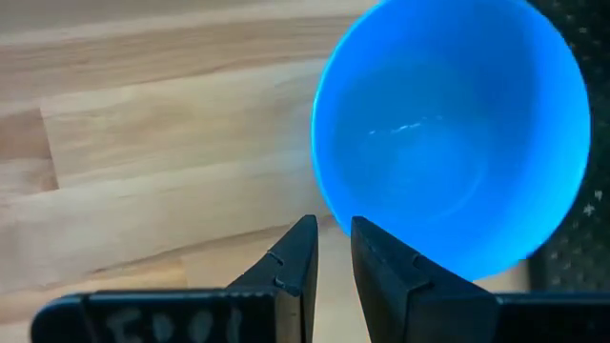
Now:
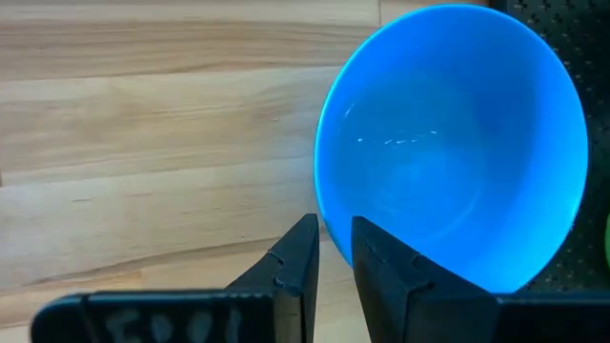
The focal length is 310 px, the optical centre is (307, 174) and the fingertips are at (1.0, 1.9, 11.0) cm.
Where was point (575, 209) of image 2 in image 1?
[577, 183]
